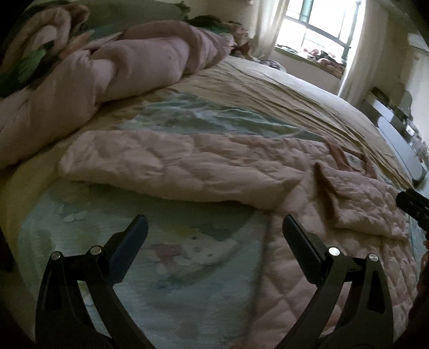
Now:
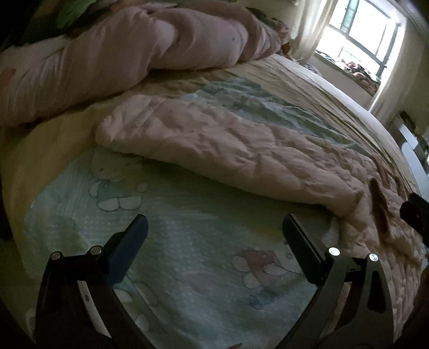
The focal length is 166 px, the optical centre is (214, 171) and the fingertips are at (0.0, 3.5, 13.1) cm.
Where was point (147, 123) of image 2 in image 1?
[88, 156]
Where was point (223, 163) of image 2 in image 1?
[134, 178]
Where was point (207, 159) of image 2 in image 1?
[123, 178]
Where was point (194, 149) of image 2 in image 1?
[113, 172]
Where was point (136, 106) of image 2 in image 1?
[84, 143]
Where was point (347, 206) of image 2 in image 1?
[267, 198]
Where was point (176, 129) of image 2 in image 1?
[106, 158]
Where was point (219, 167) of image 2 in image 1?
[131, 182]
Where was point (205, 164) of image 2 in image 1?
[122, 182]
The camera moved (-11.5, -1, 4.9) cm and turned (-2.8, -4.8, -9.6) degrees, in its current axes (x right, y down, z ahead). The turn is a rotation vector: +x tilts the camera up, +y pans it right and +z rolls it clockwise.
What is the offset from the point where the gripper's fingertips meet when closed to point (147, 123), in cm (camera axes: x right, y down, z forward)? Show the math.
Match in image 1: (88, 156)
Lens distortion: too large to triangulate
Depth by eye: about 22.5 cm
Right of the camera: about -10.0 cm
Down from the camera: about -7.1 cm
Offset = (right, down, depth) - fingertips = (-10.0, -7.1, 22.5) - (0.0, 3.5, 13.1) = (-10.0, -10.6, 9.4) cm
Would closing now pinch that exact spot? no
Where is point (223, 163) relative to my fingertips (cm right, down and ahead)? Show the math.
Match in image 1: (134, 178)
Lens distortion: too large to triangulate
Depth by eye: about 20.3 cm
Right of the camera = (x - centre x) * depth / focal length = (223 - 214) * 20.3 / 166 = 1.1 cm
Down from the camera = (y - centre y) * depth / focal length = (163 - 171) * 20.3 / 166 = -1.0 cm
Offset = (right, down, depth) - fingertips = (1.1, -1.0, 20.3) - (0.0, 3.5, 13.1) = (1.1, -4.5, 7.2) cm
Would closing now pinch that exact spot? no
